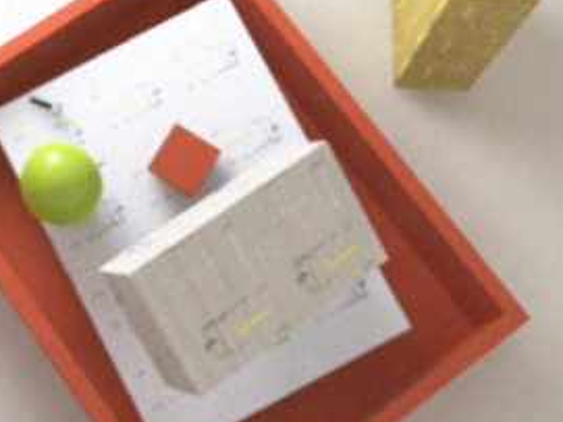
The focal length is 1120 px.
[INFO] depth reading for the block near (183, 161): 817 millimetres
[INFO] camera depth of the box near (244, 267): 751 millimetres
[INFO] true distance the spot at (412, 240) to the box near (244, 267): 199 millimetres
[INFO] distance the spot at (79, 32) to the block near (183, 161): 154 millimetres
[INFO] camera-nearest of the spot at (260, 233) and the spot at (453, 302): The spot at (260, 233)
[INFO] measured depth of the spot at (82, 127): 856 millimetres
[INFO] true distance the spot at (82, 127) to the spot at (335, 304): 237 millimetres
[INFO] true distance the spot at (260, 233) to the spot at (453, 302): 220 millimetres
